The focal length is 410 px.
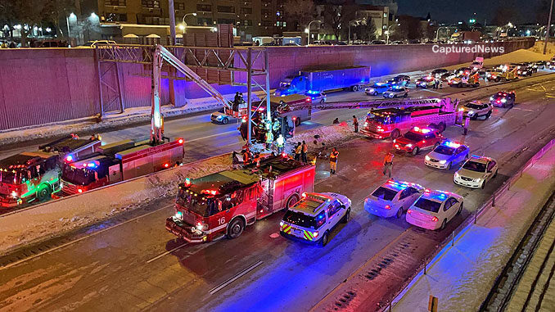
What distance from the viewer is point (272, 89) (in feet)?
177

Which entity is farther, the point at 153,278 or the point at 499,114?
the point at 499,114

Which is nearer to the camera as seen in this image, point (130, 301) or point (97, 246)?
point (130, 301)

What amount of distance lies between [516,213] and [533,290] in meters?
5.92

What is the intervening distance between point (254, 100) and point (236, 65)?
12.9 meters

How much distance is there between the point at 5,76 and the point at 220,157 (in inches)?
782

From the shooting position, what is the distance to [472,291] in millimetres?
12188

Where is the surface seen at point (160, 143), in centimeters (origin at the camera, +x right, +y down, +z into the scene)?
(-685, -72, 2412)

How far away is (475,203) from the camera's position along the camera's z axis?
19688mm

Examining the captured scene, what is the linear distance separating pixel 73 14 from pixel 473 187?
7888 cm

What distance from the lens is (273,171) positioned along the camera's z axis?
17.6 m

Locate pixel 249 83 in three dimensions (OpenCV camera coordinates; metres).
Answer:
(-1.65, -4.26, 24.16)

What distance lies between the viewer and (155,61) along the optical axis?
23.7 metres

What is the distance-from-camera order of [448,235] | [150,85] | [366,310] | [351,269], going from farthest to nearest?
1. [150,85]
2. [448,235]
3. [351,269]
4. [366,310]

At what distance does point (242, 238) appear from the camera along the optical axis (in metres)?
16.2

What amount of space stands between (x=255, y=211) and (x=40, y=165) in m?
11.2

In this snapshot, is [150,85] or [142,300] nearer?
[142,300]

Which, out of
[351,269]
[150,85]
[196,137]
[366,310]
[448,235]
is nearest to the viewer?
[366,310]

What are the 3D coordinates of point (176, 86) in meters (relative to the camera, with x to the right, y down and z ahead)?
(-10.50, -7.22, 42.94)

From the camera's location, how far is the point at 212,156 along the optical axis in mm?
26266

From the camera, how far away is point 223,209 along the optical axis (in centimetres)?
1516

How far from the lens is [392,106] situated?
110ft

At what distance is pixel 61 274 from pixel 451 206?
14.9 m
